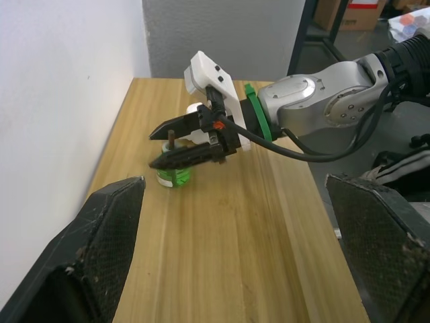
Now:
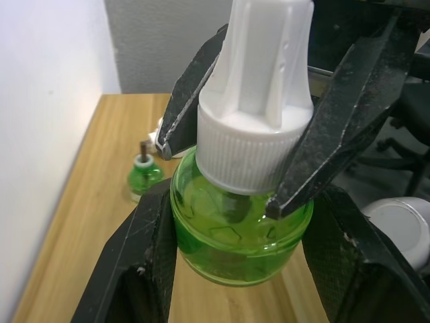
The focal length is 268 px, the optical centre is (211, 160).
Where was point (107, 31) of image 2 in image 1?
[140, 14]
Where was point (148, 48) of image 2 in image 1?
[179, 32]
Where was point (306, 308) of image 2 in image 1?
[317, 300]
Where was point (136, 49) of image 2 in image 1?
[167, 33]
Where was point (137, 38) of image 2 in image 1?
[169, 21]
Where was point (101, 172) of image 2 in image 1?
[130, 155]
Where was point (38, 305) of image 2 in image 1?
hidden
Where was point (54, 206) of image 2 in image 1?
[88, 185]
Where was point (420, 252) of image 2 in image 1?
out of view
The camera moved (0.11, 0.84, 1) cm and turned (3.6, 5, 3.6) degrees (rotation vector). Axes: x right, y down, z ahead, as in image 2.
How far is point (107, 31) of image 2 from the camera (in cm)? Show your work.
In image 1: (140, 14)
Lens distortion: small
Corrected for the turn = (140, 14) rotated by (-3.6, -5, -3.6) degrees = (108, 37)
Shift in y = 37 - 31 = 6 px, too small to triangulate
Depth by eye: about 57.6 cm
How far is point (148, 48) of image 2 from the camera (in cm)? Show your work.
In image 1: (179, 32)
Lens distortion: small
Corrected for the turn = (179, 32) rotated by (-3.6, -5, -3.6) degrees = (149, 53)
Shift in y = 53 - 48 = 5 px, too small to triangulate
Depth by eye: about 63.2 cm
